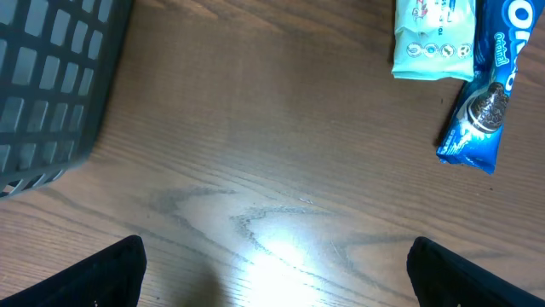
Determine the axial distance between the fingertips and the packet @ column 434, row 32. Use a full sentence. For the fingertips to be even with the packet @ column 434, row 32, the arm must advance 8.3 in.
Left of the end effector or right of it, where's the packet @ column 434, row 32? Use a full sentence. To line up with the packet @ column 434, row 32, the gripper must shift right.
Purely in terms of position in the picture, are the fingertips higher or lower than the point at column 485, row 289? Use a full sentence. The fingertips are higher in the picture.
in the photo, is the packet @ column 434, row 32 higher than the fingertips Yes.
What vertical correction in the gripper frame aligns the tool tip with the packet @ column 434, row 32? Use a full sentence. In gripper coordinates, the vertical correction needed to align with the packet @ column 434, row 32 is 2.4 in up.
